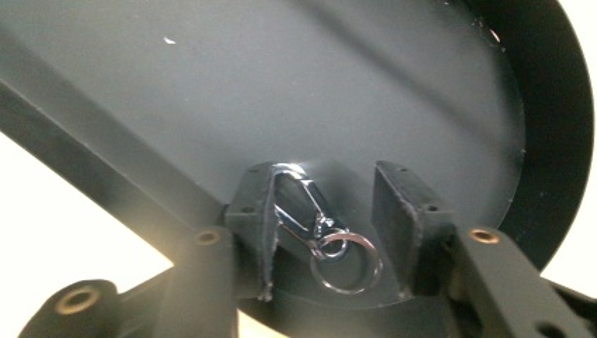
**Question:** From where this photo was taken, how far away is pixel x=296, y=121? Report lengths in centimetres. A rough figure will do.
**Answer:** Close to 13 cm.

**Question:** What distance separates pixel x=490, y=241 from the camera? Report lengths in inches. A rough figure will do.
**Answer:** Close to 3 in.

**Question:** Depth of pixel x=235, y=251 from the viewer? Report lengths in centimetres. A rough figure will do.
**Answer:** It's about 7 cm away.

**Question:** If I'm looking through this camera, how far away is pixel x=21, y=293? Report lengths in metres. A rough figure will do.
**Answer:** Its depth is about 0.13 m.

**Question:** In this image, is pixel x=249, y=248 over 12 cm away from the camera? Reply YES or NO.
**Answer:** NO

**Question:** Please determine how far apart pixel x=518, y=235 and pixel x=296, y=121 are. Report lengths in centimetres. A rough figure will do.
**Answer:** Around 11 cm, point to point.

